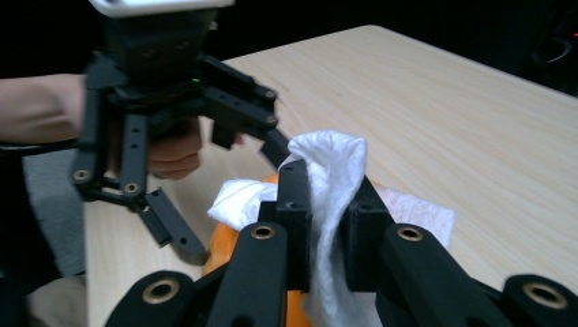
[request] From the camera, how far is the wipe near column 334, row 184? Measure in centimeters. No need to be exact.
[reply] roughly 9 cm
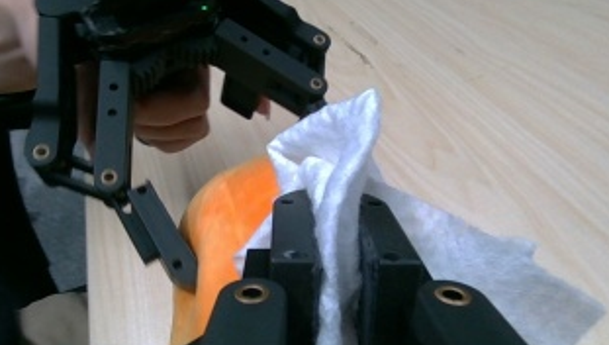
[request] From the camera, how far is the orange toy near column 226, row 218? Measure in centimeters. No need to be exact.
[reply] roughly 12 cm
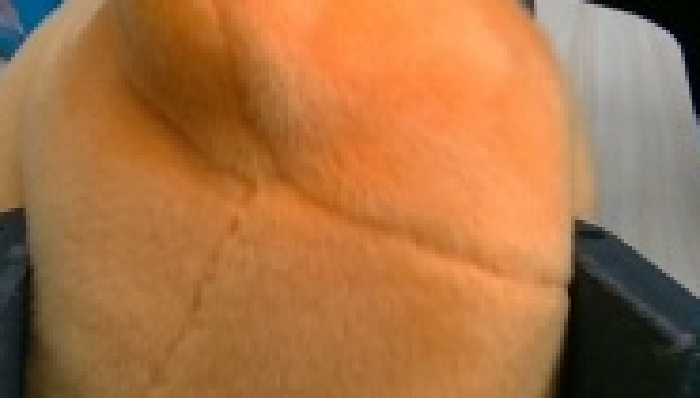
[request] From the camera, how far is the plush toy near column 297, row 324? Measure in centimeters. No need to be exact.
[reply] roughly 7 cm
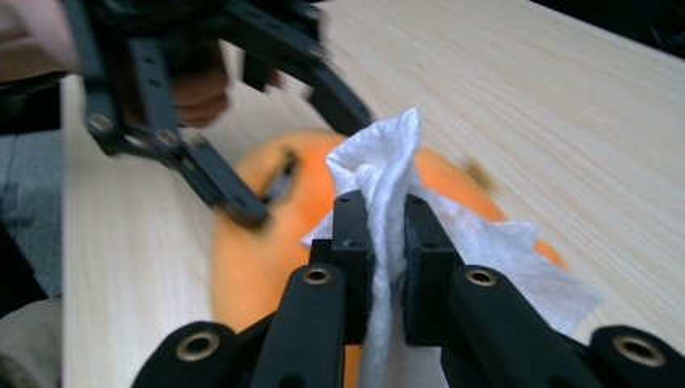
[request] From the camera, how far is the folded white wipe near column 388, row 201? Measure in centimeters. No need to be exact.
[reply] roughly 9 cm
